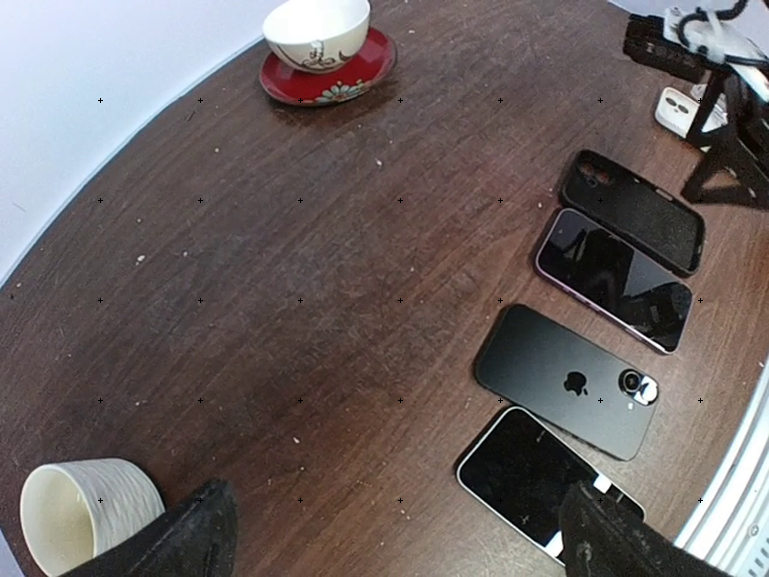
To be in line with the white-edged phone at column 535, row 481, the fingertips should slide 3.8 inches right.
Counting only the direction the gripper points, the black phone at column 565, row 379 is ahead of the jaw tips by 6.7 inches.
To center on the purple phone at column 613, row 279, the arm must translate right.
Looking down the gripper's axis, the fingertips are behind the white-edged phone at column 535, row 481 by 4.7 inches.
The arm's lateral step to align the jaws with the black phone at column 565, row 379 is 4.9 inches right.
